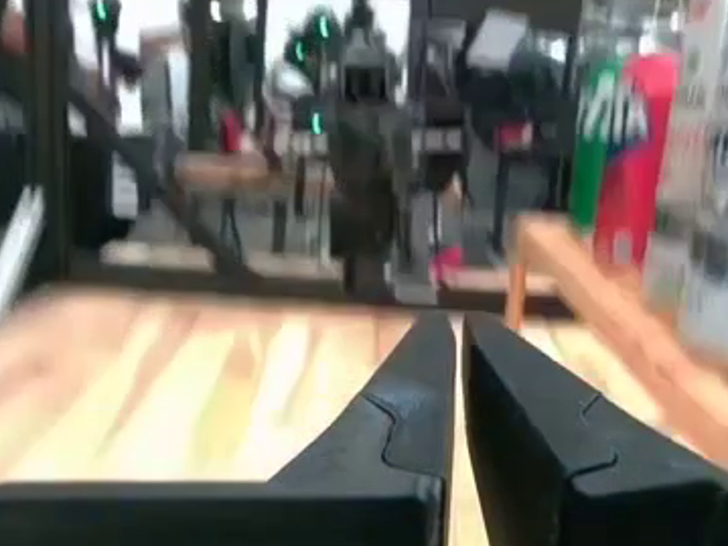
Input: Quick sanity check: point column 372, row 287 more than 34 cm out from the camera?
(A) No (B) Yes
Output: (B) Yes
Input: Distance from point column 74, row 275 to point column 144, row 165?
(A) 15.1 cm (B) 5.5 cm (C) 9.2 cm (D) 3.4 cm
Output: (A) 15.1 cm
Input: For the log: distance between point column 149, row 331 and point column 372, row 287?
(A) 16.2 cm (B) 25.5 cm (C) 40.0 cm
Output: (B) 25.5 cm
